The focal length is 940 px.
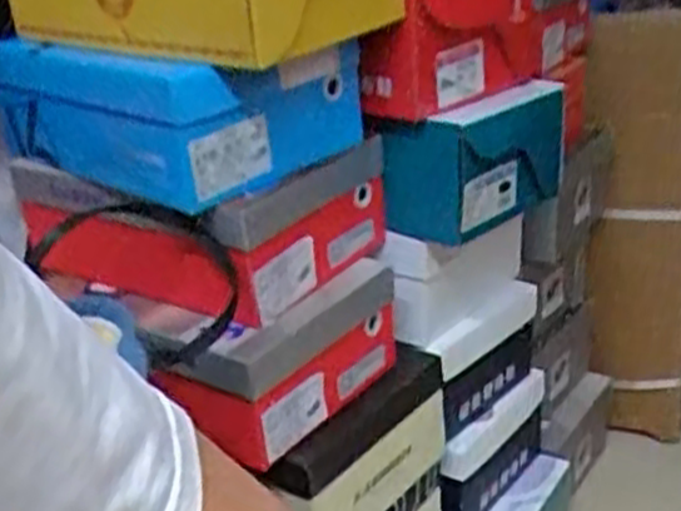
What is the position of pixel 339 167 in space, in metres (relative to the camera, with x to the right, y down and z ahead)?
(-0.001, -0.081, 0.865)

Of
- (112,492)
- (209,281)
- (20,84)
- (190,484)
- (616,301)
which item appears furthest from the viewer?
(616,301)

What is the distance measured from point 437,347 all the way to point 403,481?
15.0 cm

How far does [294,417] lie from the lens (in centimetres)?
85.7

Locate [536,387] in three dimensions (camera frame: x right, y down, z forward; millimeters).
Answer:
(230, 155, 1103)

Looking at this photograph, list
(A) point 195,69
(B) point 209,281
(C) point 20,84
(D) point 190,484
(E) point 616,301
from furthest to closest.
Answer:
1. (E) point 616,301
2. (C) point 20,84
3. (B) point 209,281
4. (A) point 195,69
5. (D) point 190,484

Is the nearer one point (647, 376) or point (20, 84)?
point (20, 84)

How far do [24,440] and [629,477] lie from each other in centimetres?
113.4

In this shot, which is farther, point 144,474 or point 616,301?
point 616,301

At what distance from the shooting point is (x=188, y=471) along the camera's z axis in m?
0.318

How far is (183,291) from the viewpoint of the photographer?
0.841 meters

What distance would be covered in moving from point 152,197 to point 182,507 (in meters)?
0.540

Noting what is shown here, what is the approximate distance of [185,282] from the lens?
83.5 centimetres

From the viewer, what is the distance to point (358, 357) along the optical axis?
908mm

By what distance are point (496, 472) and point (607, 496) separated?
0.265 meters

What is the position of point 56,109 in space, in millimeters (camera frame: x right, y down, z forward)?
(-263, -135, 874)

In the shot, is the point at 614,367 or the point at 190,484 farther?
the point at 614,367

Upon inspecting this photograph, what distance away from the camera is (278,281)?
81.5cm

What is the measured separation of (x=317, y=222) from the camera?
2.820 ft

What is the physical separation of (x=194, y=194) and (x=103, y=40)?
0.536 ft

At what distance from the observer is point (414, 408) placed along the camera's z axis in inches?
35.94

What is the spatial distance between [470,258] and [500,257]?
47mm

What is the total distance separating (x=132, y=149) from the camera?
0.819 m
